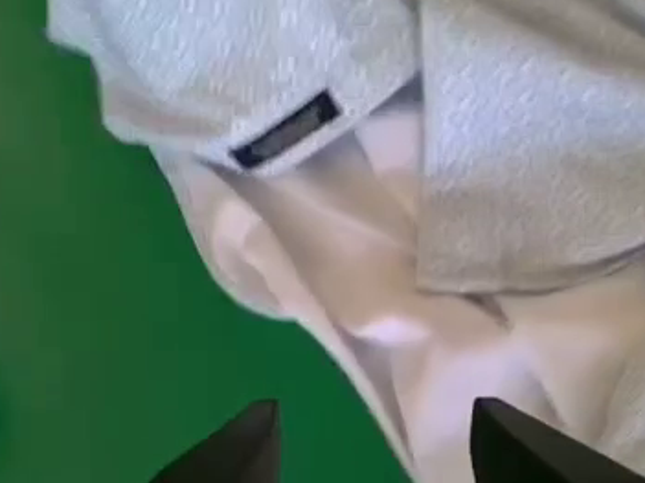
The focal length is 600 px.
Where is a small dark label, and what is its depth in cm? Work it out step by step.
Position in the image: (285, 125)
Endpoints: (239, 163), (333, 102)
Span in the image = sqrt((333 - 239)**2 + (163 - 102)**2) = 112 px
Actual span ~ 5.0 cm
Depth = focal length * actual span / span in the image = 600 * 5.0 / 112 = 26.8 cm
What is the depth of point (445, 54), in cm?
24.3
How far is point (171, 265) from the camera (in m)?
0.28
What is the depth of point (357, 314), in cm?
24.8
